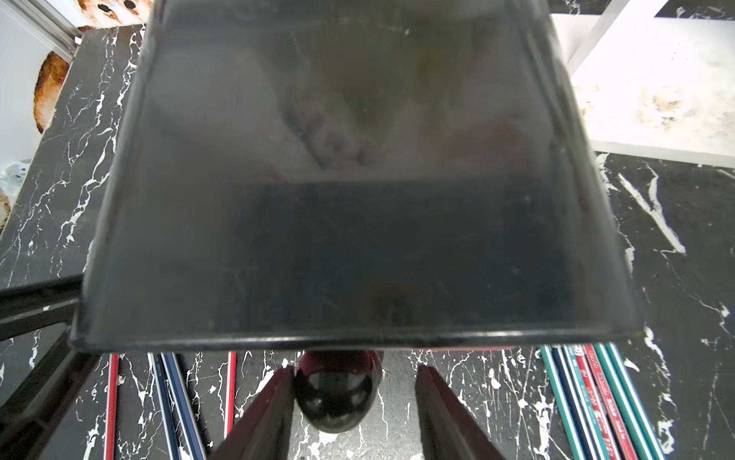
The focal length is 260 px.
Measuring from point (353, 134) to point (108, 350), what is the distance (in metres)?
0.10

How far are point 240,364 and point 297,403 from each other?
212 mm

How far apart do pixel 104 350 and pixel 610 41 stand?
38.7cm

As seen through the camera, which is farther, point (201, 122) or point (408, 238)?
point (201, 122)

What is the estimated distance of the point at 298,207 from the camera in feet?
0.29

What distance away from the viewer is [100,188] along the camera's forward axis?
0.34m

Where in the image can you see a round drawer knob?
(334, 402)

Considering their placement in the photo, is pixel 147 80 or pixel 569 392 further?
pixel 569 392

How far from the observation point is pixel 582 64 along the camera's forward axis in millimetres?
249

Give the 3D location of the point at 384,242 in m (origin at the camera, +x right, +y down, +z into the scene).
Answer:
(0.009, 0.003, 0.080)

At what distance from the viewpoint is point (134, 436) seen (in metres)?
0.25

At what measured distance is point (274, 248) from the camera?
0.273 ft

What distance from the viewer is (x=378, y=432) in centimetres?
22.2

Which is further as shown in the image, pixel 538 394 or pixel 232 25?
pixel 538 394

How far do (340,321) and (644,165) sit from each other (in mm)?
350

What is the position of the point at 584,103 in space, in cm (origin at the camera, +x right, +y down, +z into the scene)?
(23.2, -12.3, 26.1)

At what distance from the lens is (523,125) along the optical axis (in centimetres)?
8.7

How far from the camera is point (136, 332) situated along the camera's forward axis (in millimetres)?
80
